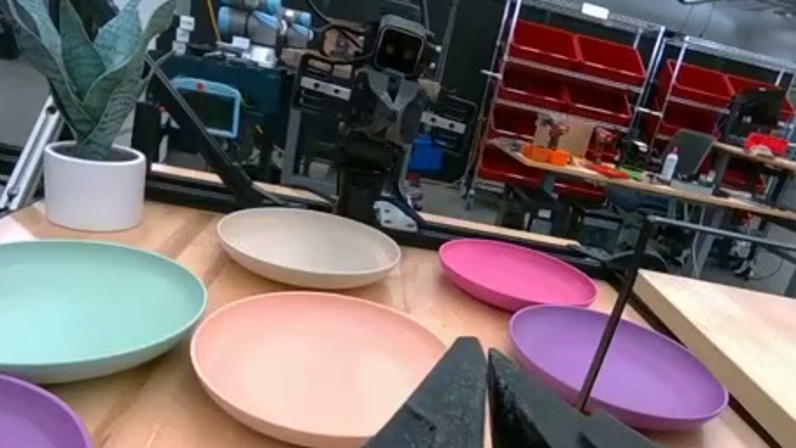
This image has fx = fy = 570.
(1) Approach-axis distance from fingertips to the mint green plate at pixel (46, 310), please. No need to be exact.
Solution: 28 centimetres.
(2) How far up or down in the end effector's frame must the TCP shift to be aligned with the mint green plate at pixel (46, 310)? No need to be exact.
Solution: Down by 13 centimetres.
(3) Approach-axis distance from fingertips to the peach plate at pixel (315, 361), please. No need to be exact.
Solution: 29 centimetres.
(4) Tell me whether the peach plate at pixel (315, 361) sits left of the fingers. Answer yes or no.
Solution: Yes.
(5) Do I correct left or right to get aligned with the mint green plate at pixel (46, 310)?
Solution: Left.
